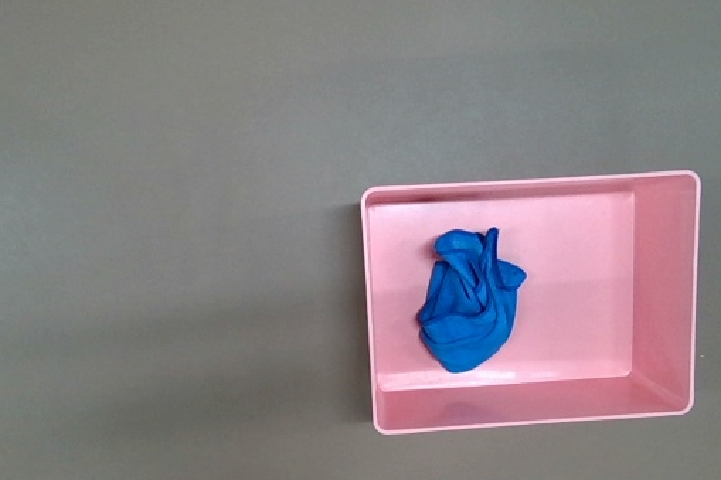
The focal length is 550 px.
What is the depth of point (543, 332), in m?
0.631
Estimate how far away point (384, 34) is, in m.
0.579
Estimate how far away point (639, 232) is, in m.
0.608
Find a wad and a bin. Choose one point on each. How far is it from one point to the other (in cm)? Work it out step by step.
Wad: at (469, 307), depth ≈ 58.2 cm
Bin: at (662, 293), depth ≈ 58.1 cm
Difference in the image plane ≈ 20.7 cm
Depth difference = 58.2 - 58.1 = 0.1 cm
Total distance = √(difference in the image plane² + depth difference²) = √(20.7² + 0.1²) = 20.7 cm
